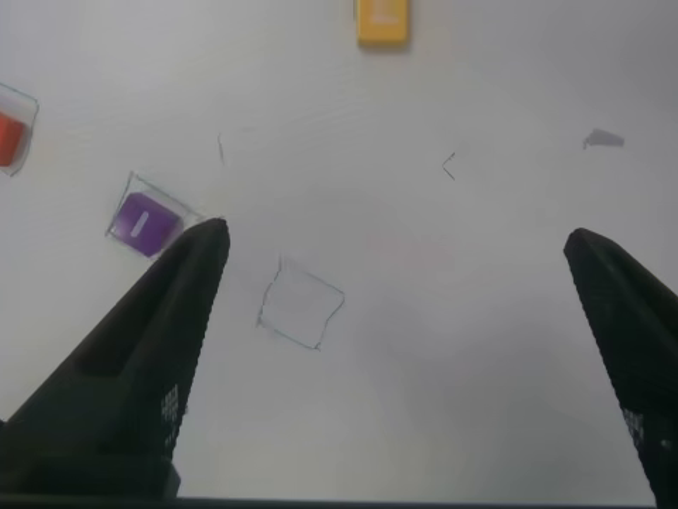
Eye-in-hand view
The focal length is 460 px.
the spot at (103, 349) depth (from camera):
83 mm
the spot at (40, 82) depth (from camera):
288 mm
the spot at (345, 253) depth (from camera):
311 mm
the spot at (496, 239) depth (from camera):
311 mm
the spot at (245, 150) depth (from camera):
297 mm
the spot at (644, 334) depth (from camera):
88 mm
